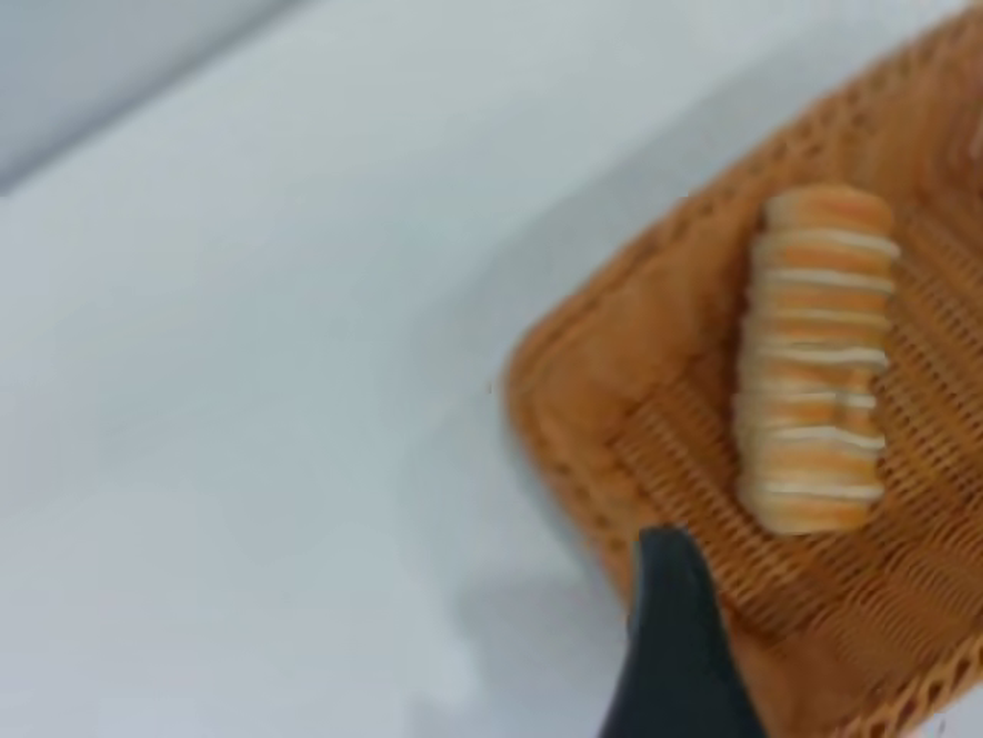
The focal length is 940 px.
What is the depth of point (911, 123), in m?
0.41
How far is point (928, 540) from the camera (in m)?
0.42
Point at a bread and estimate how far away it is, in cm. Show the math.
Position in the image: (810, 442)
Opposite edges: (802, 532), (827, 185)
Size in the image = √((827 − 802)² + (532 − 185)²) = 348 px
Real size ≈ 14.6 cm
Distance from the camera = focal length × real size / size in the image = 940 × 14.6 / 348 = 39.4 cm
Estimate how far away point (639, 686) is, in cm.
8.9
